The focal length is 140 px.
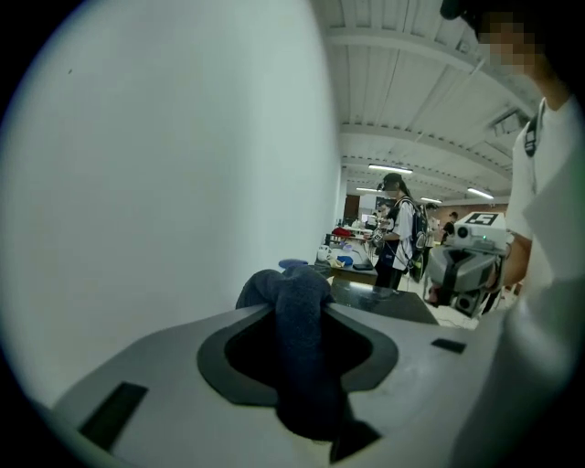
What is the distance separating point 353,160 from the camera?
11.461ft

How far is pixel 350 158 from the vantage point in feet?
11.484

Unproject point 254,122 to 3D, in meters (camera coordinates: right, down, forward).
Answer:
(-0.065, -0.187, 0.187)

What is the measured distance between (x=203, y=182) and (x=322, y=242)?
1217 millimetres

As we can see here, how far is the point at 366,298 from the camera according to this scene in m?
0.442

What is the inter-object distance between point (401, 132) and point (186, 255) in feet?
11.041

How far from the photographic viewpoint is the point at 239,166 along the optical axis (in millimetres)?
181

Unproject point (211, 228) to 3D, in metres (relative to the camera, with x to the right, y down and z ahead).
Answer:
(-0.101, -0.008, 0.155)

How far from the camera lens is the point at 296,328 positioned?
3.32 inches

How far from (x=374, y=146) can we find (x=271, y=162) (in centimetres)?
352.9

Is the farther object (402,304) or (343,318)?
(402,304)

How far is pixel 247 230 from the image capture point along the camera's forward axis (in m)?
0.227

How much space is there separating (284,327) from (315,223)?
78.9cm

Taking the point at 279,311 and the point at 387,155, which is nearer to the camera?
the point at 279,311

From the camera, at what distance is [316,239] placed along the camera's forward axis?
966 mm

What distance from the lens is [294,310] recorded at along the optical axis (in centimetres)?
9.1

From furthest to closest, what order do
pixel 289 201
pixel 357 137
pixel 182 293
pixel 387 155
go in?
1. pixel 387 155
2. pixel 357 137
3. pixel 289 201
4. pixel 182 293

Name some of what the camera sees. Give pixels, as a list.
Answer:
- dark blue terry cloth (307, 366)
